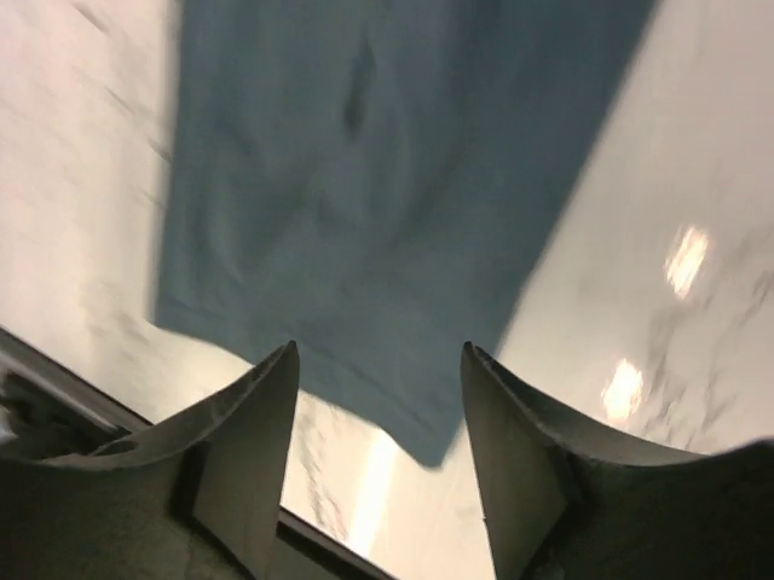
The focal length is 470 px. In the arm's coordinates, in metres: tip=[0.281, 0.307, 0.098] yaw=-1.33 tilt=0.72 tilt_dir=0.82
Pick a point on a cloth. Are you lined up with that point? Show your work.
Cloth: at (380, 157)
Spot straight below the gripper: (462, 286)
Offset right in the image ≈ -0.044 m
Offset up in the image ≈ 0.060 m
Image right, in the arm's axes = (cos(yaw), sin(yaw)) = (cos(-1.33), sin(-1.33)) = (0.238, -0.971)
Image up, in the arm's axes = (-sin(yaw), cos(yaw)) = (0.971, 0.238)
Move = offset right · image right + offset up · image up = -0.044 · (0.238, -0.971) + 0.060 · (0.971, 0.238) = (0.048, 0.057) m
New position = tip + move = (0.281, 0.307) + (0.048, 0.057) = (0.329, 0.364) m
Length of the move = √(0.048² + 0.057²) = 0.075 m
Lined up (within 0.02 m)? 0.075 ≥ 0.02, so no
